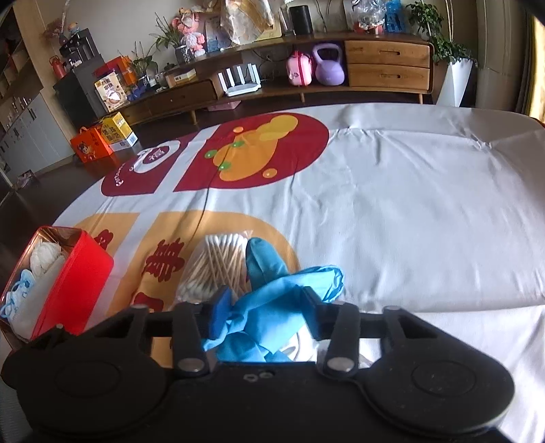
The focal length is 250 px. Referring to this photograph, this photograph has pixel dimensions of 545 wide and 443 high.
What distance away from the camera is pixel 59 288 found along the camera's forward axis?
206 mm

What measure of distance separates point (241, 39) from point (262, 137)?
58.78 inches

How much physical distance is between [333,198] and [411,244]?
0.101 meters

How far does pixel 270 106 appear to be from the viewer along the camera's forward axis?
5.310ft

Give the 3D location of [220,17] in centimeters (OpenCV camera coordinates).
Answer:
(-31.0, -143.3, 121.9)

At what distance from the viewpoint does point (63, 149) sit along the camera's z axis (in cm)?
214.5

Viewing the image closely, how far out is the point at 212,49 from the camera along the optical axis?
1455mm

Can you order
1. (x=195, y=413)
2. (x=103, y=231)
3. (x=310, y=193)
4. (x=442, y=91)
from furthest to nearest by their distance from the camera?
(x=442, y=91) → (x=103, y=231) → (x=310, y=193) → (x=195, y=413)

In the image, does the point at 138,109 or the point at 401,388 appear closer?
the point at 401,388

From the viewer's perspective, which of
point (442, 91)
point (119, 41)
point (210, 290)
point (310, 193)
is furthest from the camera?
point (119, 41)

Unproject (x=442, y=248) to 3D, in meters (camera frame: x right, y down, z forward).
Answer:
(0.169, 0.015, 0.203)

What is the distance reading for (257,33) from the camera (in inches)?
51.14

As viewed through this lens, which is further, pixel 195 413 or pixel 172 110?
pixel 172 110

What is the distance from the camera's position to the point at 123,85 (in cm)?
169.3

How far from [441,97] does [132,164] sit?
1.680 metres

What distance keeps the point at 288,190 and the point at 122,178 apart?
34.8cm

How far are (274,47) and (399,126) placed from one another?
1.592 m

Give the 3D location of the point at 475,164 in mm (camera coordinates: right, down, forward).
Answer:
(292, -96, 257)

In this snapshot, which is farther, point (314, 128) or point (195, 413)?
point (314, 128)

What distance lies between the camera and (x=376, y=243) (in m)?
0.227

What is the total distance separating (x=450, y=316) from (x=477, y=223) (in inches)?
4.83

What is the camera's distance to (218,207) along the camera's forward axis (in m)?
0.309

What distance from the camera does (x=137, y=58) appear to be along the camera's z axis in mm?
1609
